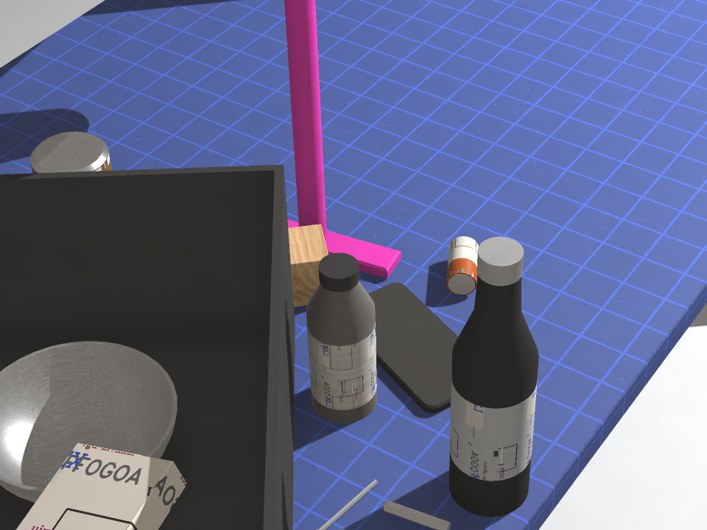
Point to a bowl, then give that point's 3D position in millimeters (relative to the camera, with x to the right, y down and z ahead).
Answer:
(79, 409), at (-217, 115, 1154)

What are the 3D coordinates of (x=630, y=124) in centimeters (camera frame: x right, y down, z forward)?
(27.6, -14.0, 145.3)

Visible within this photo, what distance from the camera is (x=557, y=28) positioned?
159.5 centimetres

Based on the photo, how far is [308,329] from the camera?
3.649 ft

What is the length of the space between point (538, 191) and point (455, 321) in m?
0.199

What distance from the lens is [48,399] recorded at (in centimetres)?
114.9

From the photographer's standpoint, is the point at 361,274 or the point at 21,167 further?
the point at 21,167

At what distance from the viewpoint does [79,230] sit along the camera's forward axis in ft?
3.807

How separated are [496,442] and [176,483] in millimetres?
225

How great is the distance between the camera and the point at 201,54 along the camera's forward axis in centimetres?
157.3

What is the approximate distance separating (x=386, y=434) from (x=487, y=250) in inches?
9.71

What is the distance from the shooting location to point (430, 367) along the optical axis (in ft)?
3.894

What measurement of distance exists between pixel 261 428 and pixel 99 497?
19.7 centimetres

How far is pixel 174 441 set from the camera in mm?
1139

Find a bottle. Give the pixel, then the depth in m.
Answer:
(342,342), 1.097 m

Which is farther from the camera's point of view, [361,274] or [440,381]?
[361,274]

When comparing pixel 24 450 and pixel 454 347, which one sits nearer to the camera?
pixel 454 347

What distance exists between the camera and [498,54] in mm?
1559

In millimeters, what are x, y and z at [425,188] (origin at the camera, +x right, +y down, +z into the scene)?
(68, -72, 1382)
